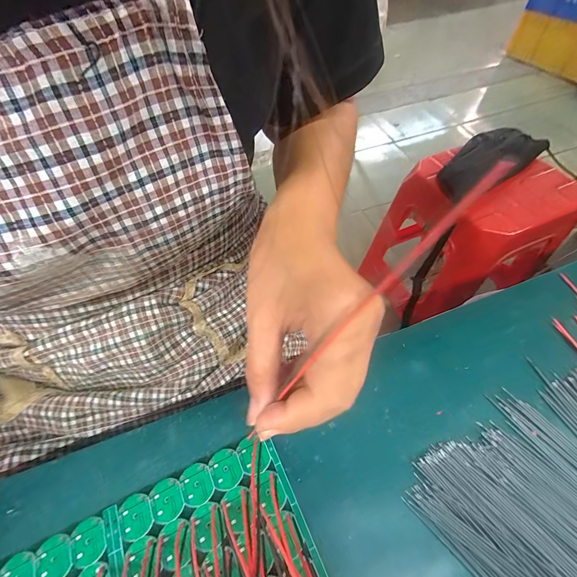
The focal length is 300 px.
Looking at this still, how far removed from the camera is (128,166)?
0.148 meters

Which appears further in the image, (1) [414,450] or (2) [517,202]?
(2) [517,202]

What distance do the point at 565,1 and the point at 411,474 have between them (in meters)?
2.596

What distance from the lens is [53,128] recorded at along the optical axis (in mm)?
126

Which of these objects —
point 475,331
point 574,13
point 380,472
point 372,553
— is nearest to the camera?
point 372,553

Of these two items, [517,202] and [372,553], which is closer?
[372,553]

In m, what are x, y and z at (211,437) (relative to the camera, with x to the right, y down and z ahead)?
(-0.052, 0.100, 0.198)

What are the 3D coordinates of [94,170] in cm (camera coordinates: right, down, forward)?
(-9.0, -5.4, 13.8)

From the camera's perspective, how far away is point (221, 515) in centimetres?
16.7

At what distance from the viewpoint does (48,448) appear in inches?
9.72

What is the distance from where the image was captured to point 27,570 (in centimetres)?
15.4

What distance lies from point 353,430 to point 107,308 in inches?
8.24

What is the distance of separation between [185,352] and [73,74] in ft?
0.671

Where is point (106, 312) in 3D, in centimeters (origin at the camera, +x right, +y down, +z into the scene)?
(-15.0, 2.0, 24.4)

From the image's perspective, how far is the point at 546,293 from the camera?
10.02 inches

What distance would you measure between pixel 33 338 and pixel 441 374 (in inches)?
12.57

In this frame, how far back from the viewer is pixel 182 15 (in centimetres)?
12.8

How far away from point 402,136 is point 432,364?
179.1 cm

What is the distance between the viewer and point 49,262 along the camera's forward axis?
0.504 feet

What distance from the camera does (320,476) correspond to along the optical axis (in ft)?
0.608

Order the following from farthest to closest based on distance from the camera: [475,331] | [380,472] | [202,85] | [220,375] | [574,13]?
[574,13] > [220,375] > [475,331] > [380,472] > [202,85]

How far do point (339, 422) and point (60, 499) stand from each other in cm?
18.2

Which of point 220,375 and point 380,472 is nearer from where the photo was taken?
point 380,472
